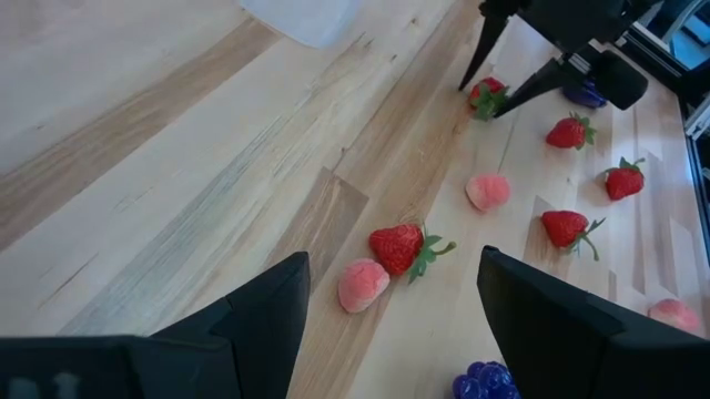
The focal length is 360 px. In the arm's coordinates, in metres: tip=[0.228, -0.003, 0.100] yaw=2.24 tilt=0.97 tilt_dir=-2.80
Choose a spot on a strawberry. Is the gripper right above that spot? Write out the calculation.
Strawberry: pixel (399, 246)
Where the gripper would land: (291, 334)
Offset right in the picture ≈ 0.056 m
Offset up in the picture ≈ 0.053 m
Picture right, in the arm's axes = (cos(yaw), sin(yaw)) = (cos(2.24), sin(2.24)) = (-0.620, 0.784)
Picture up, in the arm's axes = (-sin(yaw), cos(yaw)) = (-0.784, -0.620)
Move = offset right × picture right + offset up × picture up = 0.056 × (-0.620, 0.784) + 0.053 × (-0.784, -0.620) = (-0.076, 0.011) m
Goal = tip + move = (0.228, -0.003) + (-0.076, 0.011) = (0.152, 0.008) m
Distance to move = √((-0.076)² + 0.011²) = 0.077 m
Lined up (within 0.02 m)? 0.077 ≥ 0.02, so no
